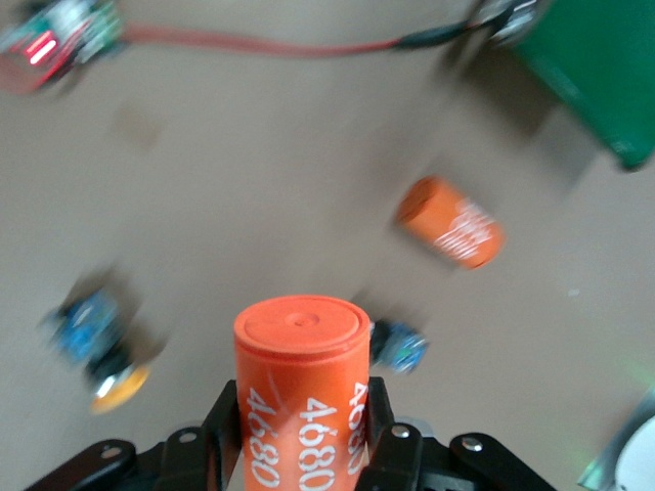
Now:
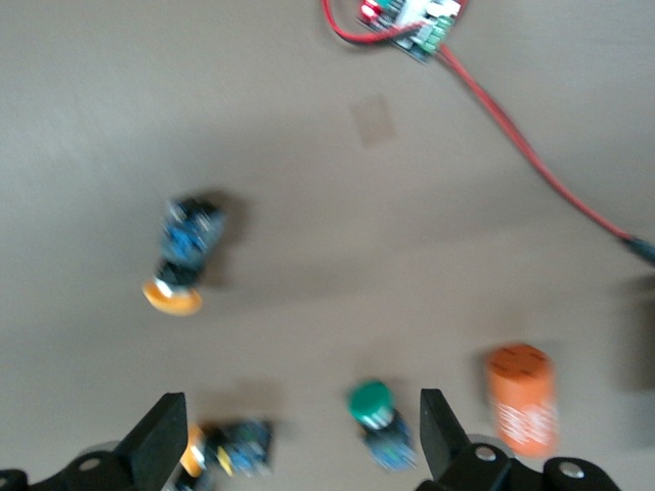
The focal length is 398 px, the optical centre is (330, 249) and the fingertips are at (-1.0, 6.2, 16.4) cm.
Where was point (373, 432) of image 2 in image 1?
[378, 351]
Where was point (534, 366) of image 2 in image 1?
[427, 190]
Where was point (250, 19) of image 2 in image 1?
out of view
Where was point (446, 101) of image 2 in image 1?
[171, 63]
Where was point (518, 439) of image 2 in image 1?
[472, 252]
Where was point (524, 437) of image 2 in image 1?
[473, 246]
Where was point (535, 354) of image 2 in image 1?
[424, 182]
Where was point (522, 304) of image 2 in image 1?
[381, 156]
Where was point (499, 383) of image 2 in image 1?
[417, 225]
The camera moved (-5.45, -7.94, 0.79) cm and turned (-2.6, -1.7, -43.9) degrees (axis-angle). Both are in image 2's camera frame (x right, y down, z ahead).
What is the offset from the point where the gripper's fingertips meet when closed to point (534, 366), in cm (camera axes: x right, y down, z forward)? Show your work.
Match in image 1: (427, 190)
Lens distortion: small
With the camera's turn undone = (427, 190) rotated by (2.6, 1.7, 43.9) degrees = (459, 262)
Parallax in y = 262 - 366 = -104 px
Pixels from centre = 262 - 249 = 13 px
Depth = (focal length * move down - pixels from centre * move ahead) / parallax = (398 * (-7.94) - 13 * 0.79) / (-104) = (-3160.12 - 10.27) / (-104) = -3170.39 / (-104) = 30.5 cm
Right of the camera: about 15.8 cm
Down from the camera: about 9.1 cm
From the fingertips = (right, down, depth) - fingertips = (15.8, 9.1, 30.5) - (-1.0, 6.2, 16.4) = (16.8, 2.9, 14.1) cm
Between the fingers? no
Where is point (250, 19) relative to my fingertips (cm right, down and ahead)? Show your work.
Match in image 1: out of view, so can't triangulate
Depth by eye: about 24.4 cm
Right of the camera: about -5.0 cm
Down from the camera: about -14.3 cm
From the fingertips = (right, down, depth) - fingertips = (-5.0, -14.3, 24.4) - (-1.0, 6.2, 16.4) = (-4.0, -20.5, 8.0) cm
Between the fingers? no
